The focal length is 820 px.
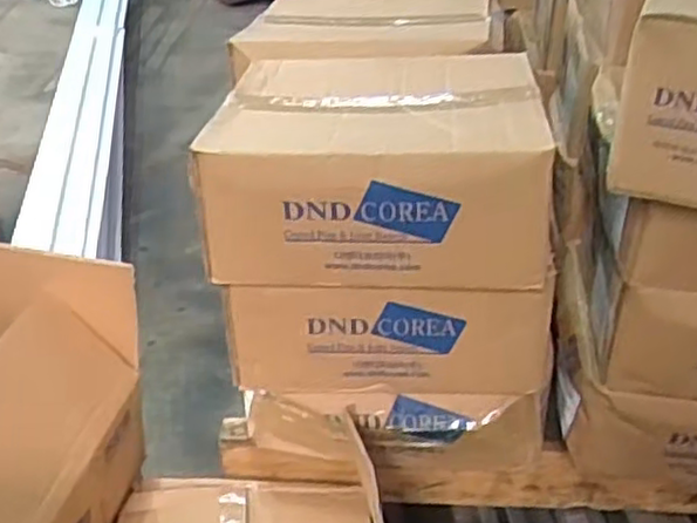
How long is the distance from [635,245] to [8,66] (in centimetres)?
204.3

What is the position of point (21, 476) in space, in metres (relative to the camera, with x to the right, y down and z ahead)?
(-0.290, 0.191, 0.714)

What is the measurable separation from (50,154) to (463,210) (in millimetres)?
976

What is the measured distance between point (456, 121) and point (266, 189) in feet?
0.61

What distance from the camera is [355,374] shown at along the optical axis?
2.676ft

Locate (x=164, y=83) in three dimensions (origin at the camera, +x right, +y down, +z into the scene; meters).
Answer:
(-0.508, -0.490, 2.239)

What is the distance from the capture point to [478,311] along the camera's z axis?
2.519 feet

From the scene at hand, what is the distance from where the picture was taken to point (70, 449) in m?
0.76

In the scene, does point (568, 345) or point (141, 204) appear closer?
point (568, 345)

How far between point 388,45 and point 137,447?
54.3 centimetres

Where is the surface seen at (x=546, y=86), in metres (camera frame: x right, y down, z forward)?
(0.291, -0.258, 1.215)

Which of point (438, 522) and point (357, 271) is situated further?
point (438, 522)

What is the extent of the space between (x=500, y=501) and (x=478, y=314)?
32.1 cm

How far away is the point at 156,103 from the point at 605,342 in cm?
154.6

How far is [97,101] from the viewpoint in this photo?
166.4 centimetres

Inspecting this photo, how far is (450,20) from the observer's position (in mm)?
1040

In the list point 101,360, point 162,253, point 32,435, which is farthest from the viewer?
point 162,253

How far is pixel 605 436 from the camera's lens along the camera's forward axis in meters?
0.87

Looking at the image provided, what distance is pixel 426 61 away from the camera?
2.961 ft

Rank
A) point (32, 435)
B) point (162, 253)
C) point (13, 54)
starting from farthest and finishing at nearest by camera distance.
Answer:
point (13, 54) → point (162, 253) → point (32, 435)

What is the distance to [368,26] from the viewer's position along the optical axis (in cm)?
103.9

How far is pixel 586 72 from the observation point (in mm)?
971

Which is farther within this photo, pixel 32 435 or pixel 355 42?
pixel 355 42
